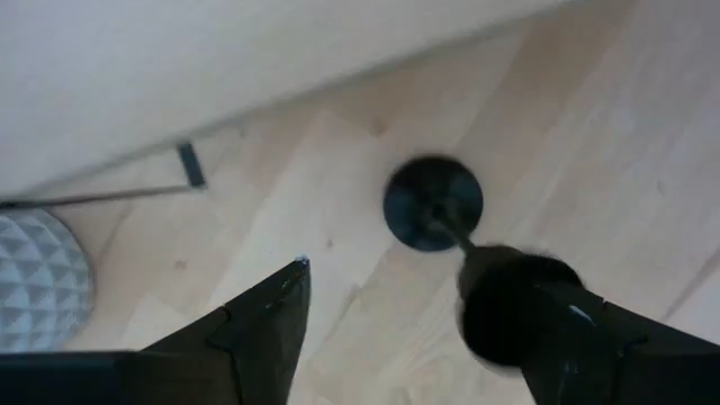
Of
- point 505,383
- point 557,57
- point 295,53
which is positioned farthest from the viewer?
point 505,383

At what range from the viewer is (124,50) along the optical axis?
0.117 m

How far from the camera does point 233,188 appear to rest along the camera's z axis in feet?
0.889

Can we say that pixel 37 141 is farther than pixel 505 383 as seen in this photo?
No

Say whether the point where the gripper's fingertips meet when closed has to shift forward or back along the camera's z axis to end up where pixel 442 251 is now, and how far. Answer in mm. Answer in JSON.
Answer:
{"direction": "forward", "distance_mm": 153}

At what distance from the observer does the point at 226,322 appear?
0.220 ft

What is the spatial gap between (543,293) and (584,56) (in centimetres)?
22.7

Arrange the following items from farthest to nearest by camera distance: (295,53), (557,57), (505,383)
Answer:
(505,383) → (557,57) → (295,53)

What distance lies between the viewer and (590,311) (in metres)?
0.069

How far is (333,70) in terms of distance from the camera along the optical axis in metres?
0.112

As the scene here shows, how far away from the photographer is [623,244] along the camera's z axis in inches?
9.92

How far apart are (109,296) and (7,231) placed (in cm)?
8.2

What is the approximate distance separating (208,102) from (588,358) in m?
0.121

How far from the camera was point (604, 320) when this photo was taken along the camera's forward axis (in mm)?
65

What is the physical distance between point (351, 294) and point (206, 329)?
214mm

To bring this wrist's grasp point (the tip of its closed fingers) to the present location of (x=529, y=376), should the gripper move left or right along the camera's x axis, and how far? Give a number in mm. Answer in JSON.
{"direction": "right", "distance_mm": 29}

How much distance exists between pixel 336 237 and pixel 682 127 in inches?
9.68

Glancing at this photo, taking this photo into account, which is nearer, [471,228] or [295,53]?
[295,53]

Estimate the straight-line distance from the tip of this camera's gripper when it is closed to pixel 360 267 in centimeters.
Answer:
16.3

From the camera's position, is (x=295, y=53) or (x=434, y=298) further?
(x=434, y=298)

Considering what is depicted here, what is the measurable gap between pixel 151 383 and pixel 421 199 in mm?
224

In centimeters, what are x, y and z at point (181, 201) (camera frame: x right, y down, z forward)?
(-13.8, -0.3, 27.6)

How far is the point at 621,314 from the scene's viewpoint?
0.224 ft

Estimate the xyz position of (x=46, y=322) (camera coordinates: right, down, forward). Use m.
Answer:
(-0.218, 0.080, 0.249)

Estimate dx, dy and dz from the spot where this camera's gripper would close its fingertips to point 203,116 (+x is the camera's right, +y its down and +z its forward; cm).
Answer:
(-6.2, -4.8, 0.8)

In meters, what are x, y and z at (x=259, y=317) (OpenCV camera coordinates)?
(-0.020, 0.021, 0.069)

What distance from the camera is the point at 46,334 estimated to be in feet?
0.831
